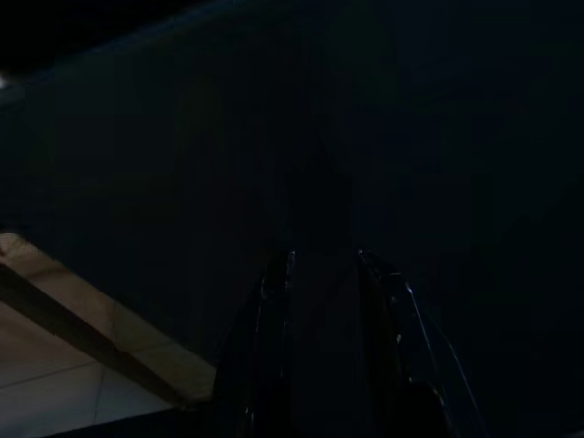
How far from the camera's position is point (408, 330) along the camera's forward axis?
0.232 ft

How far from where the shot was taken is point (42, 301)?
51.5 centimetres

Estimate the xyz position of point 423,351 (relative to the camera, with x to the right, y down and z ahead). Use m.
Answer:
(0.024, 0.024, 0.067)

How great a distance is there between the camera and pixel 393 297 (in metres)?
0.079

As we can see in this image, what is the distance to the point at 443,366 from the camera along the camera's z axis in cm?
6.4

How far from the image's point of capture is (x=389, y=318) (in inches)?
2.98

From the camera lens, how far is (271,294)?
0.268ft

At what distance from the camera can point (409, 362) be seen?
0.219ft

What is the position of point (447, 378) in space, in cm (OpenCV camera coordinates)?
(2.6, 2.7, 6.3)

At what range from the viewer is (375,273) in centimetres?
8.9

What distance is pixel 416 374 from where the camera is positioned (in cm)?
6.5
